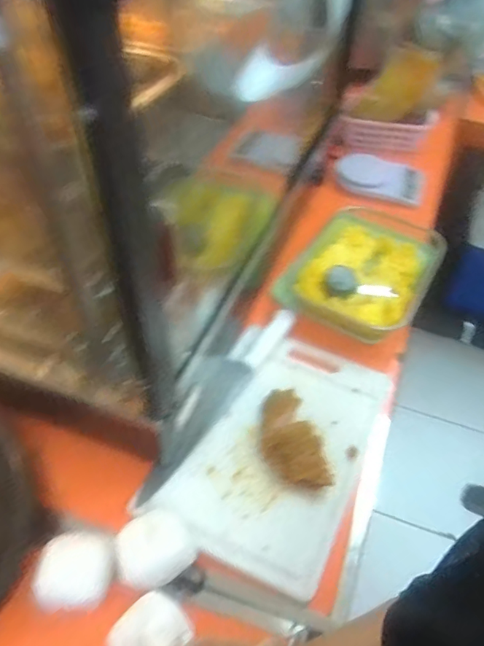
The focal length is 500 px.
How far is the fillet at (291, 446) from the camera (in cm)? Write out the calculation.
Edges: (268, 394), (322, 489)
Actual size: about 14.7 cm
Size in the image = sqrt((322 - 268)^2 + (489 - 394)^2) = 109 px
Distance = focal length * actual size / size in the image = 500 * 14.7 / 109 = 67.4 cm
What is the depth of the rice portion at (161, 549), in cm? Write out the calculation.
Edges: (115, 549), (197, 549)
Actual size: about 9.1 cm
Size in the image = 197 - 115 = 82 px
Distance = focal length * actual size / size in the image = 500 * 9.1 / 82 = 55.5 cm
